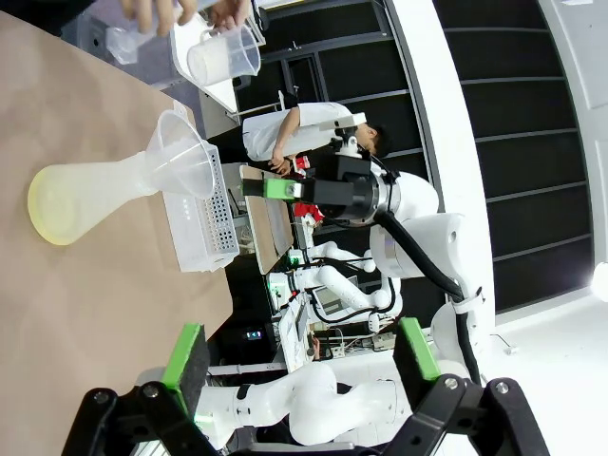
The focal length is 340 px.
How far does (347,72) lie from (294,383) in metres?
4.687

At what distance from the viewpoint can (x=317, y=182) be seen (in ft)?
1.304

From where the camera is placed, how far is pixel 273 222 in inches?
87.62

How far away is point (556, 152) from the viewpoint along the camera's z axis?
388.9 centimetres

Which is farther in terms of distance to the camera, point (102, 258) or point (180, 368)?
point (102, 258)

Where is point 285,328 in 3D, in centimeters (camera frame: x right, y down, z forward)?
(-9.9, 53.1, 190.8)

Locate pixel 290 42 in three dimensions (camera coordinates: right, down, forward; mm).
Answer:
(-193, -2924, 4669)

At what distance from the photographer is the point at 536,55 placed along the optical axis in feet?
12.363

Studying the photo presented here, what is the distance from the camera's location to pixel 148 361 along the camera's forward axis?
0.509m

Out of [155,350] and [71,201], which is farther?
[155,350]

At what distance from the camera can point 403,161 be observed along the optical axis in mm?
4560

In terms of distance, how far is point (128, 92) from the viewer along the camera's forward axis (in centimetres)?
57.3

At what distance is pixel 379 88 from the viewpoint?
4516mm

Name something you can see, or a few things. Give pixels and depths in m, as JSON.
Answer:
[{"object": "solutions", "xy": [45, 204], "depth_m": 0.342}]

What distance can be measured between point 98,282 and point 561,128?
18.174 feet

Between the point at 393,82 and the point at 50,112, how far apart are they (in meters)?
4.874

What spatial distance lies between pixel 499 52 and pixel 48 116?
5.336 metres

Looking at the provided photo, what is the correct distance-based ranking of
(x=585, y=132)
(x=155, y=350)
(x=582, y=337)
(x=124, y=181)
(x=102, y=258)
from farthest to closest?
(x=585, y=132) → (x=582, y=337) → (x=155, y=350) → (x=102, y=258) → (x=124, y=181)
